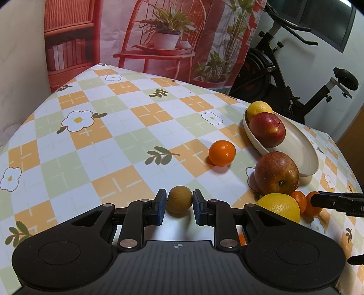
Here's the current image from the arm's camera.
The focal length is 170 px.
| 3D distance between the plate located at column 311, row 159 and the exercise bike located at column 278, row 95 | 1035 millimeters |
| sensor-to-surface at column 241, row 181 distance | 227 millimeters |
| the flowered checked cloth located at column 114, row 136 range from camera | 231 millimeters |
